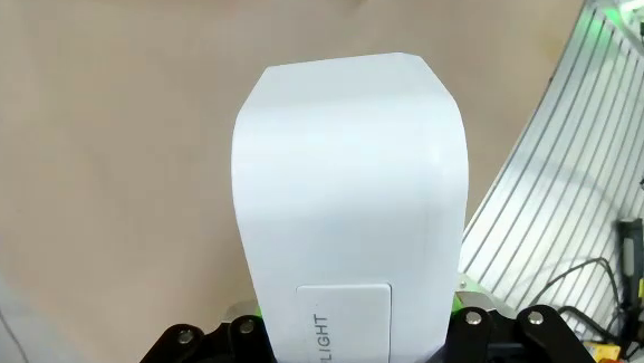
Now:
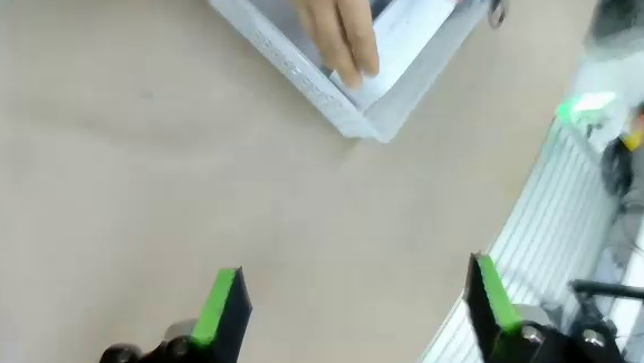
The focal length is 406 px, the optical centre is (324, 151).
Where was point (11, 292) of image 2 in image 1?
[51, 141]
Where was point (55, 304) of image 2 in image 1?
[88, 148]
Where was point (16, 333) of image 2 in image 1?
[49, 181]
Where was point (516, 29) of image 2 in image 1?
out of view
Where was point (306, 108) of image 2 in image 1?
out of view
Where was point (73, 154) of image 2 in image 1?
[116, 18]
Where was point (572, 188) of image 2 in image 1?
[636, 93]
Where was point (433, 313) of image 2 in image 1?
[479, 172]
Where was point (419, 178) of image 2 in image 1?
[444, 29]
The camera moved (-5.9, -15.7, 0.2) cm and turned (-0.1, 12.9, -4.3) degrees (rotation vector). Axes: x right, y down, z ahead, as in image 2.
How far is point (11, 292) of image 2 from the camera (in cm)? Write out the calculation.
Match in image 1: (51, 141)
Lens distortion: too large to triangulate
Estimated depth ~ 26.5 cm
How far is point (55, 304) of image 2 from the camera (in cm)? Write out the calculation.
Match in image 1: (88, 148)
Lens distortion: too large to triangulate
Estimated depth ~ 28.1 cm
